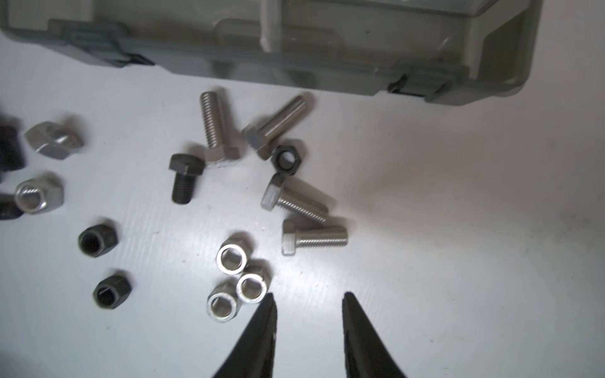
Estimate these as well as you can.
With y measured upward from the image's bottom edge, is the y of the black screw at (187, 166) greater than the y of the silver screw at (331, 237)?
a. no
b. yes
b
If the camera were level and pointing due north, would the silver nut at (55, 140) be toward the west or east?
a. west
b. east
a
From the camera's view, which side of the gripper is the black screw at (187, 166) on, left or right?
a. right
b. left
b
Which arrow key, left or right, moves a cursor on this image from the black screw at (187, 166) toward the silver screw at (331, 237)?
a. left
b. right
b
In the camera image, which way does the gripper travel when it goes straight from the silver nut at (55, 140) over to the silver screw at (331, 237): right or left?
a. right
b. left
a
